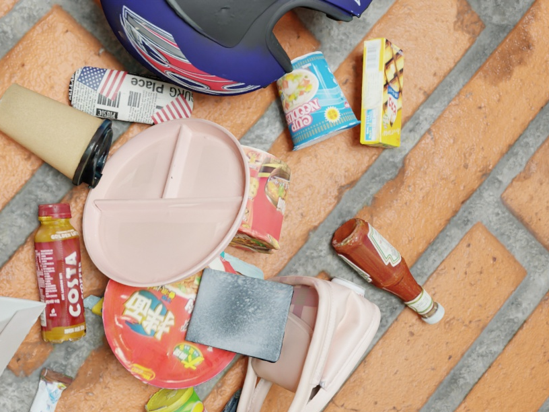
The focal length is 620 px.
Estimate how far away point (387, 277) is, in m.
0.870
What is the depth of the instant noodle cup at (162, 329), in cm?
81.2
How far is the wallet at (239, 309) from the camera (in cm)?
76.8
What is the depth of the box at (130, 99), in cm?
80.6
